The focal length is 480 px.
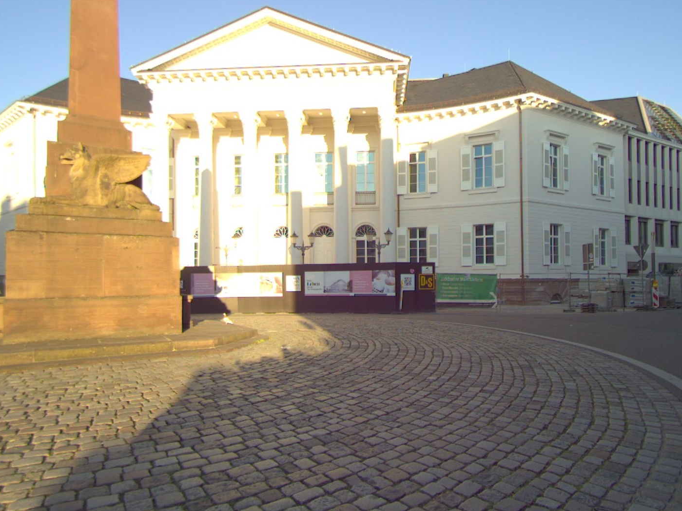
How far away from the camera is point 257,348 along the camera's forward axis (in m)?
8.56

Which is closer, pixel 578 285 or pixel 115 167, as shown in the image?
pixel 115 167

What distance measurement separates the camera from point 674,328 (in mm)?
14796

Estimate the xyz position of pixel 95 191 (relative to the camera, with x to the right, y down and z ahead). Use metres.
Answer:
(-4.58, -1.14, 9.00)

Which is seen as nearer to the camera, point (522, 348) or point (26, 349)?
point (26, 349)

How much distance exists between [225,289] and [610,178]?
29.3m

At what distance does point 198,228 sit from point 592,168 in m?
28.0

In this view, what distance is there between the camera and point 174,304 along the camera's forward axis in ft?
30.9

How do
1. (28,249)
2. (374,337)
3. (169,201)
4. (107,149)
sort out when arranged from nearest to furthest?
(28,249) → (107,149) → (374,337) → (169,201)

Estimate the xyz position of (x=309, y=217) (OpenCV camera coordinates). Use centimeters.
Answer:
(-224, -262, 3446)

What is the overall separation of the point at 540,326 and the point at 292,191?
66.4ft

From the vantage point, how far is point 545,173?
32.1m

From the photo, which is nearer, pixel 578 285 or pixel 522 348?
pixel 522 348

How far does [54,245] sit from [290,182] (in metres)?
23.0

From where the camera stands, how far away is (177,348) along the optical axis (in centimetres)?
806

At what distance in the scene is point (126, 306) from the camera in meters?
8.96

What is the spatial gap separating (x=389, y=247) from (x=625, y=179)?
21.9m

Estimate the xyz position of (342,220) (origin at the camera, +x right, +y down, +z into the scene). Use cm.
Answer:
(11, -209, 3061)

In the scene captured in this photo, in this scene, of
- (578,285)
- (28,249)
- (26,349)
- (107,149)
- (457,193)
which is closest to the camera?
(26,349)

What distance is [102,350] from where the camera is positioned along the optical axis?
7691mm

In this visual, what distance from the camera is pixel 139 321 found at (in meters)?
9.05

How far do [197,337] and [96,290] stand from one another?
6.74 ft

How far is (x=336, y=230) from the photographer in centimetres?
3059
